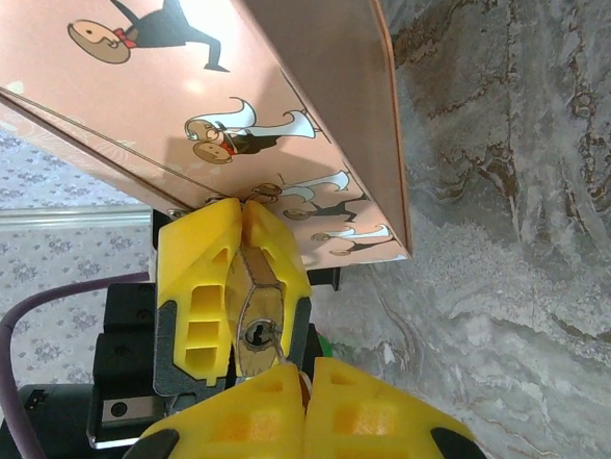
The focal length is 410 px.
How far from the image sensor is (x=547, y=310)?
17.6 cm

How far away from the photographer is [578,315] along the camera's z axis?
0.161m

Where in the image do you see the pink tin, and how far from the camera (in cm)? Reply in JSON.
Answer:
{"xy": [309, 74], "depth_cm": 10.8}

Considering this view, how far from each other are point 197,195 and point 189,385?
2.69 inches

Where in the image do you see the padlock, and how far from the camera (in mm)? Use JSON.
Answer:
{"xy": [259, 305], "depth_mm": 110}

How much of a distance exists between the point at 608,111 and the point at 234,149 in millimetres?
133

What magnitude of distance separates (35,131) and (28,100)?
12 mm

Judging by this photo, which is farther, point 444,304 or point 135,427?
point 444,304

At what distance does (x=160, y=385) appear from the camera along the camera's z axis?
14.0 cm

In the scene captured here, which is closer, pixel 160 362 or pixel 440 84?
pixel 160 362

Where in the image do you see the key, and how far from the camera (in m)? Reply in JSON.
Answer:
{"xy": [264, 348], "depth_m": 0.114}

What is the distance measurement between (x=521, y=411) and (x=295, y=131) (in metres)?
0.176

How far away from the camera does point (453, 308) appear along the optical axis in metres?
0.247

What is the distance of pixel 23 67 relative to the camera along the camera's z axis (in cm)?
9.1

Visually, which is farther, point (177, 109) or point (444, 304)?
point (444, 304)

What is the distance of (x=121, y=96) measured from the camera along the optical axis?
0.100 meters

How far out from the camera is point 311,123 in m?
0.113

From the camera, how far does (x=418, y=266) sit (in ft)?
0.944

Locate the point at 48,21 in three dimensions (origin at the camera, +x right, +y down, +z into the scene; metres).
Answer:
(-0.052, -0.042, 0.081)

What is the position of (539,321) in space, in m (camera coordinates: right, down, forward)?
(0.104, 0.041, 0.181)
